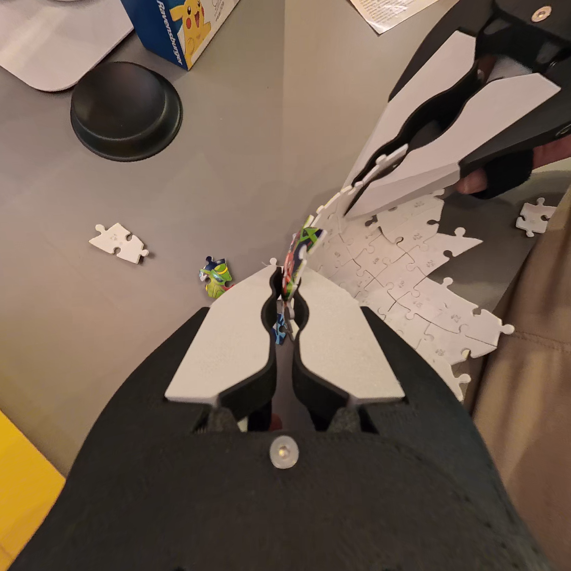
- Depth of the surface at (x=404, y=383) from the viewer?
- 6.6 cm
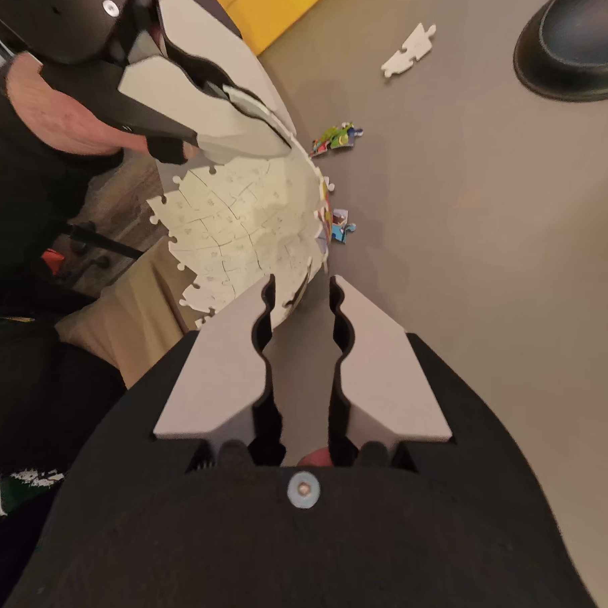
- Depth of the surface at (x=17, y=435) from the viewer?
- 19.3 cm
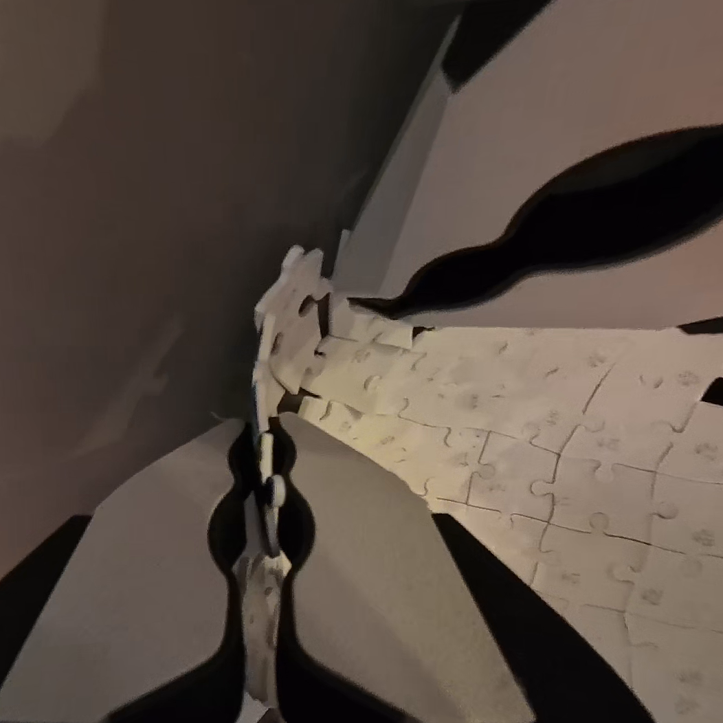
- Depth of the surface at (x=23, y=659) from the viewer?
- 5.7 cm
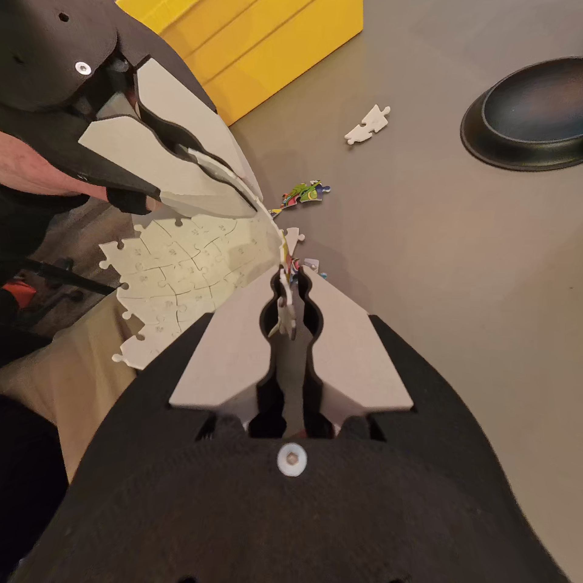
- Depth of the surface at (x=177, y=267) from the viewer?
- 18.5 cm
